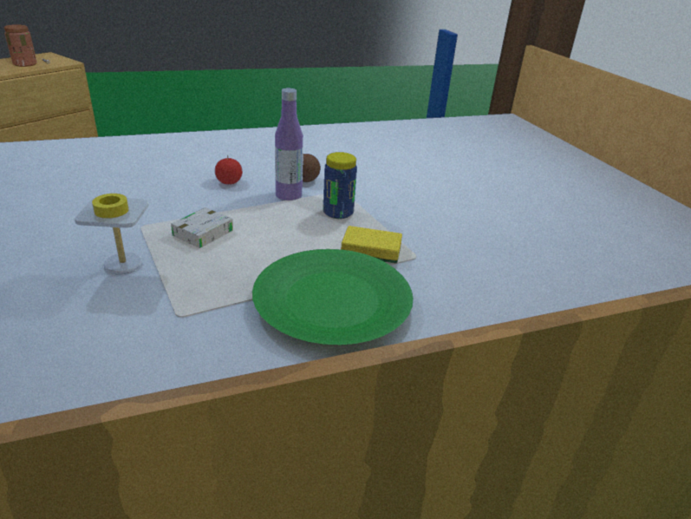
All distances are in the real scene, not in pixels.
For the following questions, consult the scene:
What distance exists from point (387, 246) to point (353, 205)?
17.3cm

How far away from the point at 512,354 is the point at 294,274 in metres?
0.469

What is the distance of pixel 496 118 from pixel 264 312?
1.279m

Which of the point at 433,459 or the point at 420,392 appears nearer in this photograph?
the point at 420,392

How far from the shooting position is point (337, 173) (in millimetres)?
1053

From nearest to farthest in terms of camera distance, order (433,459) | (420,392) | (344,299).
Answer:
(420,392) < (433,459) < (344,299)

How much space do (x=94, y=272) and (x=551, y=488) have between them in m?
0.785

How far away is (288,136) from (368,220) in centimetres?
23.7

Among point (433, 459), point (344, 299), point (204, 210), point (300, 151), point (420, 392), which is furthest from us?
point (300, 151)

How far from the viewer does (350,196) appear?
3.577ft

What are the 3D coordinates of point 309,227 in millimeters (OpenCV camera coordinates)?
(-72, -64, 1076)

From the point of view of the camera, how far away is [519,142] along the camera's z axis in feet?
5.219

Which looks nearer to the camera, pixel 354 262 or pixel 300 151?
pixel 354 262

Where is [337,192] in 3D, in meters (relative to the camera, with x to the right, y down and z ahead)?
(-0.016, -0.135, 1.075)

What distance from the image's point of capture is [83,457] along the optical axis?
41.2 cm

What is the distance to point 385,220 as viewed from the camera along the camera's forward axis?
1.126 metres

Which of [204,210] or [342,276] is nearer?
[342,276]

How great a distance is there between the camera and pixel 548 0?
2.000m

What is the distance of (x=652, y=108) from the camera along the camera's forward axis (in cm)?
132.9

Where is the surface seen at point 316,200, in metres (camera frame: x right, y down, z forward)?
(-0.065, -0.129, 1.179)

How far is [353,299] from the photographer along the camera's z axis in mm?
874

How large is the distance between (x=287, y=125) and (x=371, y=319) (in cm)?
47.9

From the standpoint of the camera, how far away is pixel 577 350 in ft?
1.853
